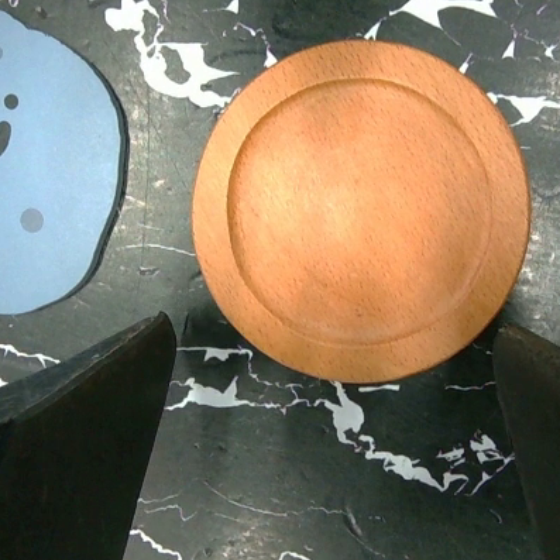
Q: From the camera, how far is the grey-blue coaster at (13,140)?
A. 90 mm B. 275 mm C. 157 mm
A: C
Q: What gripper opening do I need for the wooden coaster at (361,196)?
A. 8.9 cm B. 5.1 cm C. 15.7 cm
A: A
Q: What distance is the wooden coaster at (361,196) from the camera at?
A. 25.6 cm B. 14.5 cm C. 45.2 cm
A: B
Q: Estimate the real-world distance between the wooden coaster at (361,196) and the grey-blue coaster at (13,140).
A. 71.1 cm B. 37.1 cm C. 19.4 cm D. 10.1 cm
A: D
